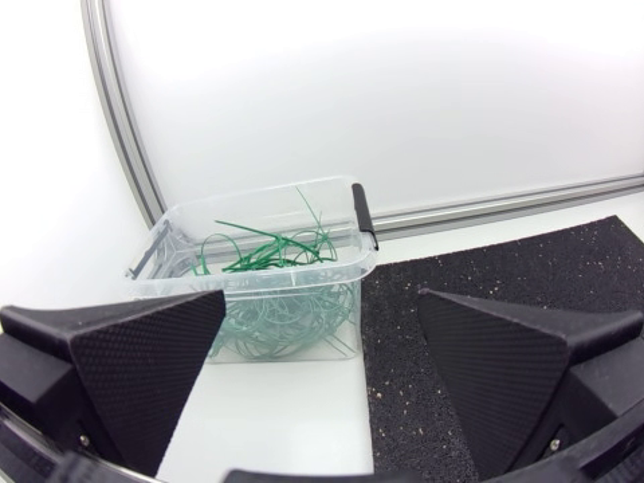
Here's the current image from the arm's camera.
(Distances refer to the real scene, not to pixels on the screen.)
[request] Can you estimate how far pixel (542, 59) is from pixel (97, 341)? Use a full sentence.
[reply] The distance from pixel (97, 341) to pixel (542, 59) is 67.9 centimetres.
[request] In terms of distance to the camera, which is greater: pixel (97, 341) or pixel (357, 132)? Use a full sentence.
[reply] Of the two, pixel (97, 341) and pixel (357, 132), the farther is pixel (357, 132).
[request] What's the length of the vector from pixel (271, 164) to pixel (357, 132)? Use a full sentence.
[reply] The real-world distance between pixel (271, 164) and pixel (357, 132) is approximately 16.1 centimetres.
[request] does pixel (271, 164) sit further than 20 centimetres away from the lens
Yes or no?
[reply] Yes.
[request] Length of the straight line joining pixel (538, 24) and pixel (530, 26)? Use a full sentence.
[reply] In the real scene, pixel (538, 24) and pixel (530, 26) are separated by 2.3 centimetres, point to point.
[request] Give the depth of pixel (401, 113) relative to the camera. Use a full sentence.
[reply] Pixel (401, 113) has a depth from the camera of 46.9 centimetres.
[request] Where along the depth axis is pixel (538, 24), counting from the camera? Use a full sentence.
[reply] Pixel (538, 24) lies at roughly 34.7 centimetres from the camera.
